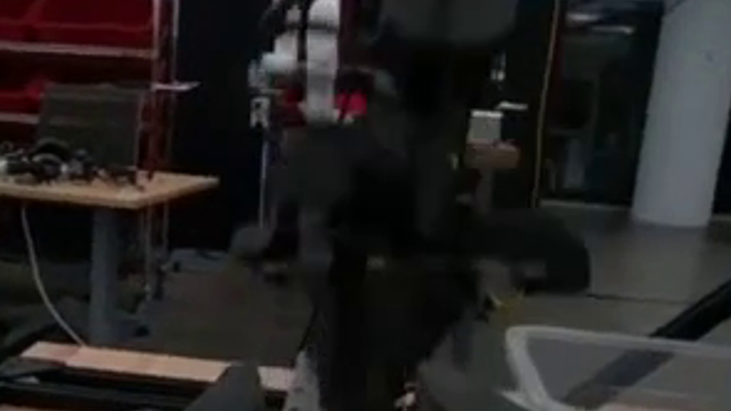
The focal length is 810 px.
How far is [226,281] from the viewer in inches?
161.62

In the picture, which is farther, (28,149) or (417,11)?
(28,149)

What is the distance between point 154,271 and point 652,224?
335.0 centimetres

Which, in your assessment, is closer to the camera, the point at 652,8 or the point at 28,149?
the point at 28,149

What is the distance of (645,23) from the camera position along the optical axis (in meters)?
5.313

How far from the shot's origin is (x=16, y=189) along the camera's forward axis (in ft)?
8.151

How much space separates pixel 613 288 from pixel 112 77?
2.640 m

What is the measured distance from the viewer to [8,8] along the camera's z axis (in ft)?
11.251

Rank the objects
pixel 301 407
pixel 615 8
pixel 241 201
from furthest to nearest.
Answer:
pixel 615 8 → pixel 241 201 → pixel 301 407

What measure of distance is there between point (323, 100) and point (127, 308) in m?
1.322

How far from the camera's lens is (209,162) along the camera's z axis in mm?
3786

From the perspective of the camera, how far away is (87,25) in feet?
11.467

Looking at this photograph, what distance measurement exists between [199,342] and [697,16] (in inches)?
151.00

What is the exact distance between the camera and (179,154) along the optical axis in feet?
12.350

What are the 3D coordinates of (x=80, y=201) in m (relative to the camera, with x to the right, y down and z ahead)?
(-0.892, -0.014, 2.424)

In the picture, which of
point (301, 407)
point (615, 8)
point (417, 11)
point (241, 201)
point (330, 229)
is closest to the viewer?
point (417, 11)

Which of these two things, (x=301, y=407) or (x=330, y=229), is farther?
(x=301, y=407)

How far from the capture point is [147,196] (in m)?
2.547

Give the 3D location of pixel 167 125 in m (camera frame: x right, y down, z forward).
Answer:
(-0.936, -0.379, 3.719)

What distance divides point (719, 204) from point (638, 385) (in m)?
5.144

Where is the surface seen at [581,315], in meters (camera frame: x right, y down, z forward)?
(0.997, 0.525, 3.918)

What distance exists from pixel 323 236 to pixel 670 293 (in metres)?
4.090

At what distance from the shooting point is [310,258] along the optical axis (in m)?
0.409
